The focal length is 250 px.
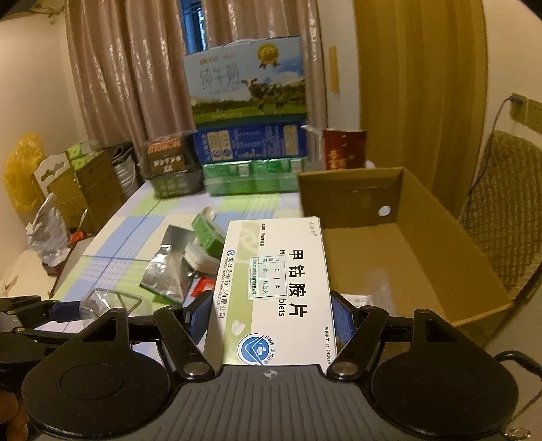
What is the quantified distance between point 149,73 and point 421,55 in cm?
154.4

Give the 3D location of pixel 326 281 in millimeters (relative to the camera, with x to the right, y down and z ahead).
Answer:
(32, 26, 137)

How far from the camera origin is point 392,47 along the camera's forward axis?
530 mm

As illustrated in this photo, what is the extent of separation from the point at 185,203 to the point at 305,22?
1287mm

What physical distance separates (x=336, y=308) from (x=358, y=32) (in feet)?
2.512

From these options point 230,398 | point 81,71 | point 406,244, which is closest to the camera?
point 230,398

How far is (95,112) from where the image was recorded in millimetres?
1474

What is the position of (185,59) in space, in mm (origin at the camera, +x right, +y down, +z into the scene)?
(-194, -403, 460)

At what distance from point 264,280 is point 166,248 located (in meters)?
0.345

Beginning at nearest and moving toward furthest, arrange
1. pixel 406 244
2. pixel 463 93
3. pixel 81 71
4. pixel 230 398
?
pixel 230 398
pixel 406 244
pixel 463 93
pixel 81 71

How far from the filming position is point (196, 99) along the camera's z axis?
0.523 m

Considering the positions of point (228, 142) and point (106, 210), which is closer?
point (228, 142)

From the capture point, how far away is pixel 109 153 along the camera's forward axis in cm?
129.2

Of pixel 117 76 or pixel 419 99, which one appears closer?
pixel 419 99

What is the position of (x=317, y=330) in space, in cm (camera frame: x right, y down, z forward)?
(2.3, 4.7, 11.7)

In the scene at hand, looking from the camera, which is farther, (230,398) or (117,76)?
(117,76)

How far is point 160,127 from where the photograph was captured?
152.8 cm

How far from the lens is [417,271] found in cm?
38.8

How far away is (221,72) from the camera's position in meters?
0.474

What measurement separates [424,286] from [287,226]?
12.65 inches

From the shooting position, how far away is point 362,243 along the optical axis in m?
0.463

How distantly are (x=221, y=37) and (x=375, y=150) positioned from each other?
1.219 meters

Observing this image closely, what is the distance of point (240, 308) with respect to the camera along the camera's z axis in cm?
12.9
